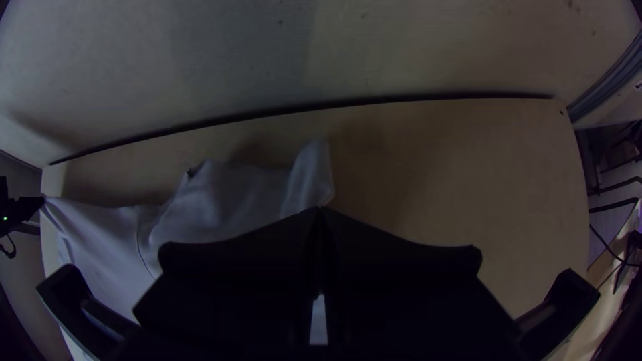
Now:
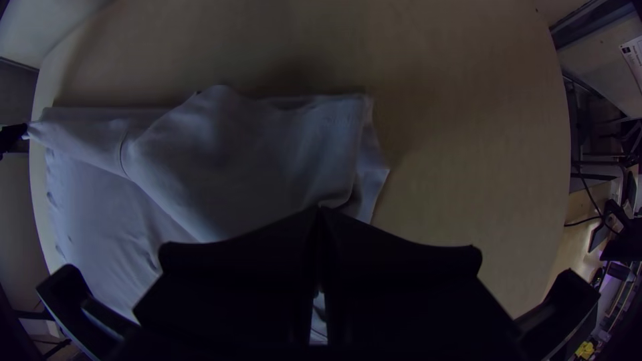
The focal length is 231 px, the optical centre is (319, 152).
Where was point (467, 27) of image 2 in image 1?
[485, 217]
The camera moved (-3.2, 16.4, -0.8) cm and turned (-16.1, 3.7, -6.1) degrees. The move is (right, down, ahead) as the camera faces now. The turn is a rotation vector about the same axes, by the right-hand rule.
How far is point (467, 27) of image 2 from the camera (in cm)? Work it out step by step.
Same point in image 1: (485, 217)
Lens distortion: too large to triangulate
Depth by eye ≈ 18.8 cm
